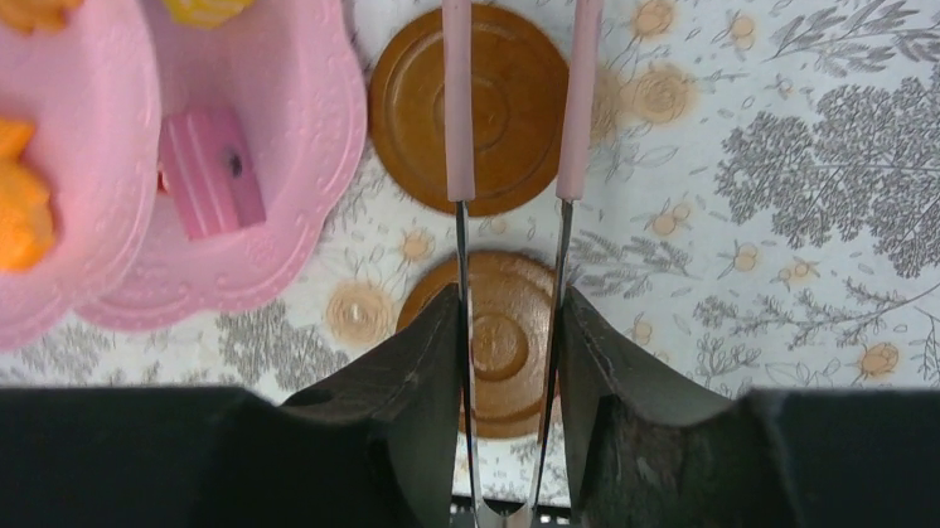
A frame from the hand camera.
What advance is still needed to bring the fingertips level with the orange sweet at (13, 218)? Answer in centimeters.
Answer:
4.7 cm
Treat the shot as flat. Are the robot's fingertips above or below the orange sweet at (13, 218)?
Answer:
below
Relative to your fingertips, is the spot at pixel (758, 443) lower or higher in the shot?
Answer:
lower
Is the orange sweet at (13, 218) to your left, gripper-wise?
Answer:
yes
